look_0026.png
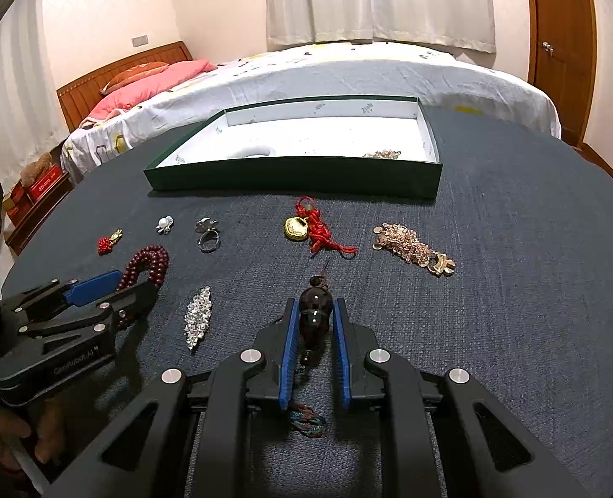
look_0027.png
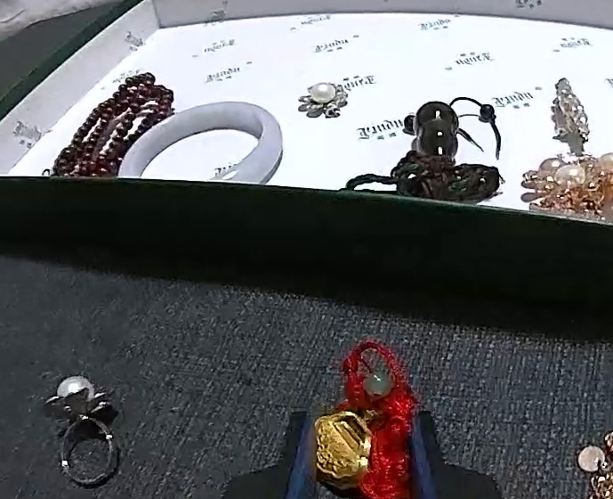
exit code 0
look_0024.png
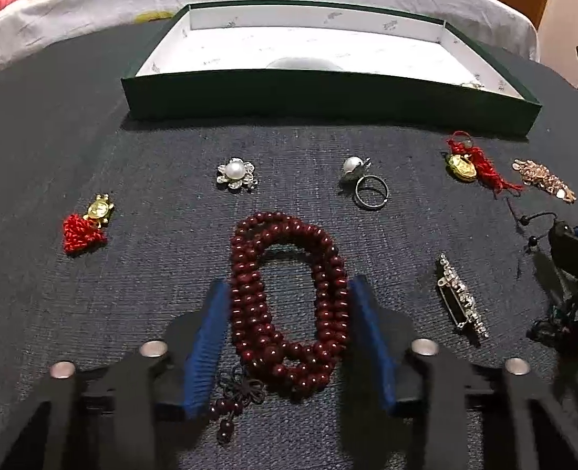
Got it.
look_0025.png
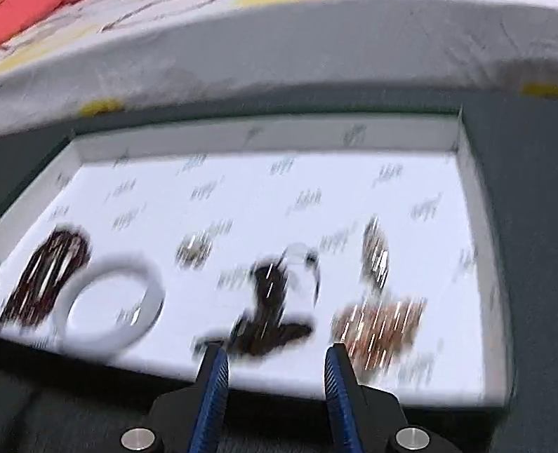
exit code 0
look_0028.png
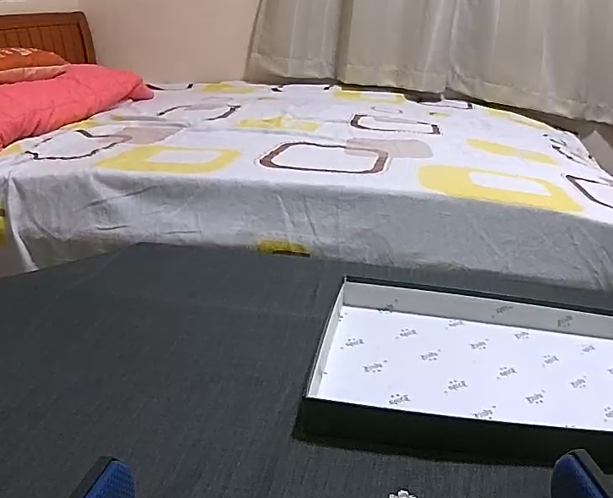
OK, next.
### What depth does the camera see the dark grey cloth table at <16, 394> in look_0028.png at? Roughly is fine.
40 cm.

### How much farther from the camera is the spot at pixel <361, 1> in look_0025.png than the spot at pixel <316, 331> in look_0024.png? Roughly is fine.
31 cm.

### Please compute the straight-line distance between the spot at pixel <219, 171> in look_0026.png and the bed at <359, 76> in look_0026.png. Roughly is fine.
43 cm.

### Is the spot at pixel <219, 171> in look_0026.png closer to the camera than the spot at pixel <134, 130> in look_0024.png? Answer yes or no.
No.

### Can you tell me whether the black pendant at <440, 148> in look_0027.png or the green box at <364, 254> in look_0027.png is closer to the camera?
The green box.

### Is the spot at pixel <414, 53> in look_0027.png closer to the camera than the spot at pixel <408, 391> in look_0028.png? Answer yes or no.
Yes.

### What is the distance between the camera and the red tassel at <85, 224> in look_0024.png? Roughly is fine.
13 cm.

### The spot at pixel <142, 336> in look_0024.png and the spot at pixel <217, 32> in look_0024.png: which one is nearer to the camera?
The spot at pixel <142, 336> in look_0024.png.

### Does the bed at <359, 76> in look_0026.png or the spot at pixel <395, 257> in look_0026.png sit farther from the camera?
The bed at <359, 76> in look_0026.png.

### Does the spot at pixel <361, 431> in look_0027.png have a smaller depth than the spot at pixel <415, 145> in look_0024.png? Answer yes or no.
Yes.

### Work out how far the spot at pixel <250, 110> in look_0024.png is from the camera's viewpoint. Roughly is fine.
20 cm.

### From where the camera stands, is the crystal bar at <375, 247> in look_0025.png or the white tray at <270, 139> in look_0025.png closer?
The crystal bar.

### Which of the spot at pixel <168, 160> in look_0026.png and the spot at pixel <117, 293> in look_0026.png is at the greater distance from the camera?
The spot at pixel <168, 160> in look_0026.png.

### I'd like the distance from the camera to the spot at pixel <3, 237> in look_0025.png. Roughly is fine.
28 cm.

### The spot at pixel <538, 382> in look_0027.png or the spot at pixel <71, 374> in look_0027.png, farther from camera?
The spot at pixel <71, 374> in look_0027.png.

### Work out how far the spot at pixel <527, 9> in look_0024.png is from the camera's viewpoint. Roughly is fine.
146 cm.

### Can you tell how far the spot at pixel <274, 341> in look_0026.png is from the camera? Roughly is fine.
9 cm.

